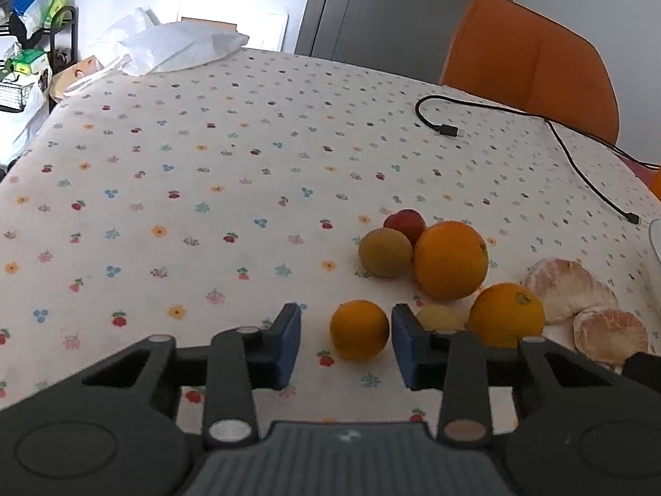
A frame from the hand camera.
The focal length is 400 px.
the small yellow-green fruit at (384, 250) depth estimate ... 20.1 cm
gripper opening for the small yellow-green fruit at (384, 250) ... 2.7 cm
